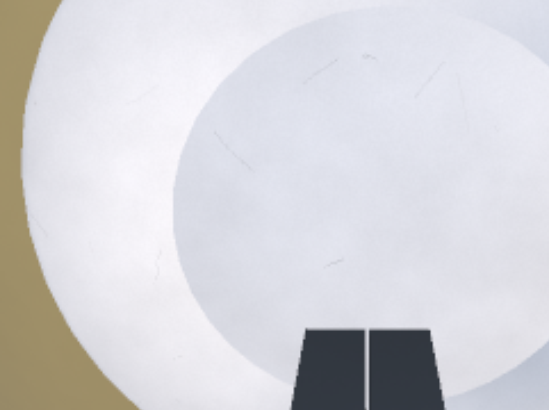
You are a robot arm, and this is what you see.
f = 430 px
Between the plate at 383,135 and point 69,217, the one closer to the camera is the plate at 383,135.
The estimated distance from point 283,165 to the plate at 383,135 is 1.2 inches.
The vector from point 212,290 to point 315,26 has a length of 3.6 inches.
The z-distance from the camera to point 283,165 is 5.0 inches.
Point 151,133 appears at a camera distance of 5.1 inches.
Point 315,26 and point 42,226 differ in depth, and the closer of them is point 315,26.
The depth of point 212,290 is 5.9 inches.
